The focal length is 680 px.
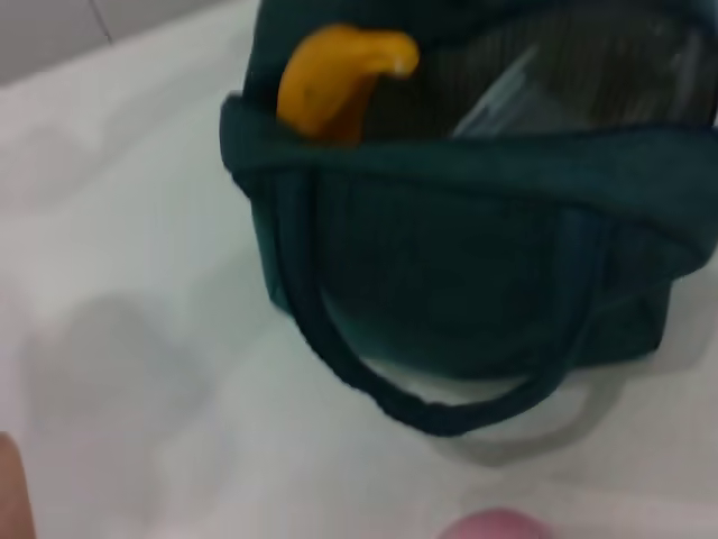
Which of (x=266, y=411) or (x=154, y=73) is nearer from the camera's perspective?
(x=266, y=411)

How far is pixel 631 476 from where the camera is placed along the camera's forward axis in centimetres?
34.8

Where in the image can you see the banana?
[332, 83]

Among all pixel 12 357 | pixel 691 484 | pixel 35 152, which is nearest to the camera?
pixel 691 484

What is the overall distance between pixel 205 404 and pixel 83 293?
136 millimetres

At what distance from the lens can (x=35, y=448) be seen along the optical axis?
0.396 meters

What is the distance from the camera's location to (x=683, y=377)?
0.382 m

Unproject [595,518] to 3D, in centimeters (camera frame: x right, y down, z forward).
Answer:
(11.2, 12.1, 33.6)

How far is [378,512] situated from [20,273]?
31.3 centimetres

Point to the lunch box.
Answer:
(539, 83)

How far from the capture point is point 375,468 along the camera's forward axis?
363 mm

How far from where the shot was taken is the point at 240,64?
0.641 metres

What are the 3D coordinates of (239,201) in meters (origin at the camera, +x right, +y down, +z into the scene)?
(-0.096, -0.053, 0.514)

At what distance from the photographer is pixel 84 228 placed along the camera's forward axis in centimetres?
51.1

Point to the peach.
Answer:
[499, 526]

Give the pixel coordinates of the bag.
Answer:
(472, 257)

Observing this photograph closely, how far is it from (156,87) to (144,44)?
8.5 centimetres

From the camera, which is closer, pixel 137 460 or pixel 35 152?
pixel 137 460

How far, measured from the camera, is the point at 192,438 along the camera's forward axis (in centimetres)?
38.8

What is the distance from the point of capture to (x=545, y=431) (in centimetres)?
36.9

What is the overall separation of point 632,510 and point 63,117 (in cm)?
54.8
